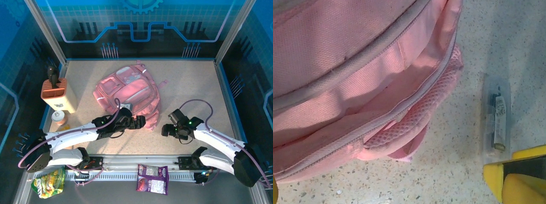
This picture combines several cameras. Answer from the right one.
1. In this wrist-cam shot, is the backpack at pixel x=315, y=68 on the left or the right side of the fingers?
Left, judging by the image.
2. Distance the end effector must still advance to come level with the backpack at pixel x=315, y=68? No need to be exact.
The backpack at pixel x=315, y=68 is 0.03 m ahead.
